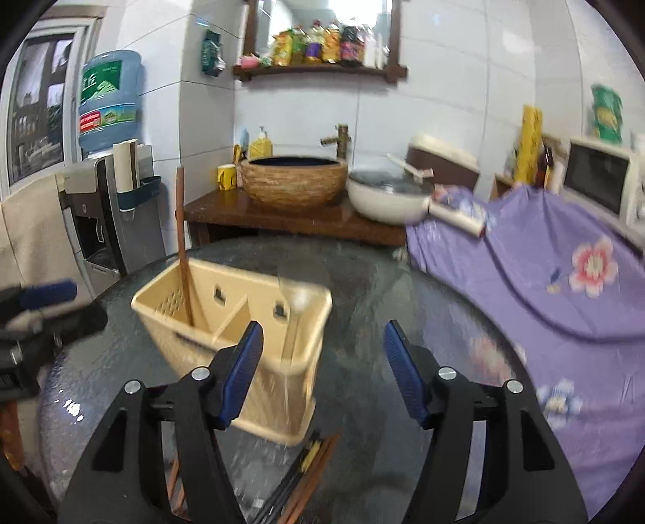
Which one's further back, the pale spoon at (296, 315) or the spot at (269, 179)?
the spot at (269, 179)

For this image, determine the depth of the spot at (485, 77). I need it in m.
0.714 m

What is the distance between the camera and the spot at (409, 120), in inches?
36.0 in

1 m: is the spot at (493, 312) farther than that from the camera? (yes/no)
no

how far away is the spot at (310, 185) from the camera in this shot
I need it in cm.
73.0 cm

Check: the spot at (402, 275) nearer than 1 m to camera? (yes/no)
yes

